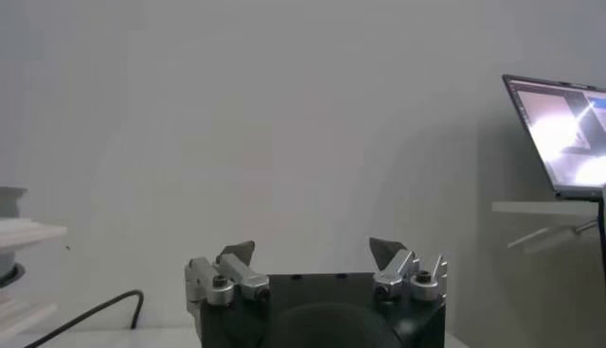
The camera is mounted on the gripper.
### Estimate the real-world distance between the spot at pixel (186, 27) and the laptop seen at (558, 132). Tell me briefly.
Straight line: 730 millimeters.

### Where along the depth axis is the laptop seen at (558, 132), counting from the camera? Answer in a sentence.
It's 605 millimeters away.

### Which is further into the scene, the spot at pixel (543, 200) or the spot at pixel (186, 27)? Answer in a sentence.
The spot at pixel (543, 200) is the more distant one.

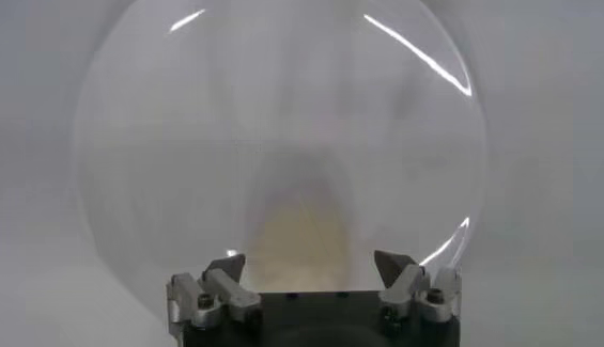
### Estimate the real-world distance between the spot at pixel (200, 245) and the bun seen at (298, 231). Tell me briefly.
Straight line: 81 millimeters.

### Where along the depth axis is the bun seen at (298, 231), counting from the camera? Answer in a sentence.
It's 286 millimeters away.

